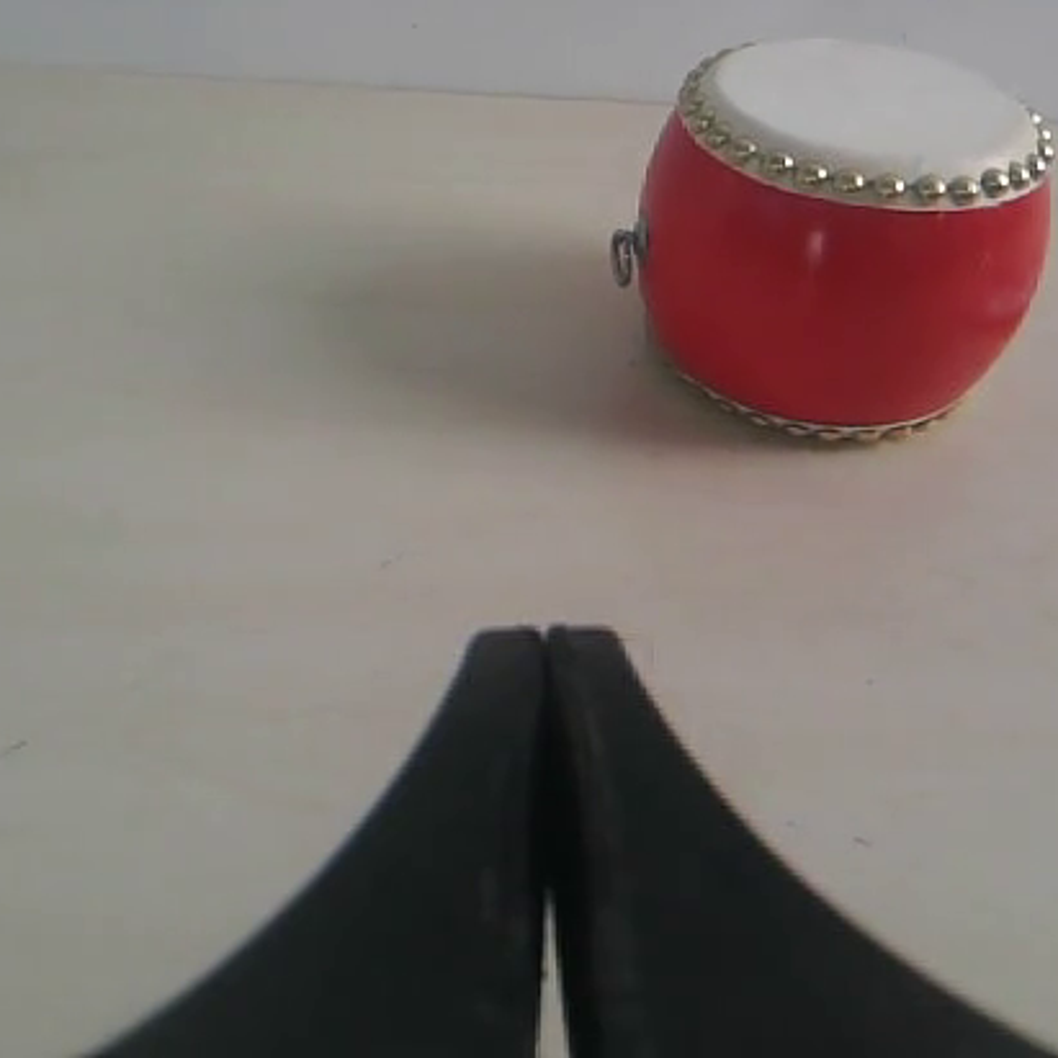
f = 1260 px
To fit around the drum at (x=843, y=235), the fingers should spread 0.135 metres.
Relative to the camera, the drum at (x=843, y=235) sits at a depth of 0.383 metres.
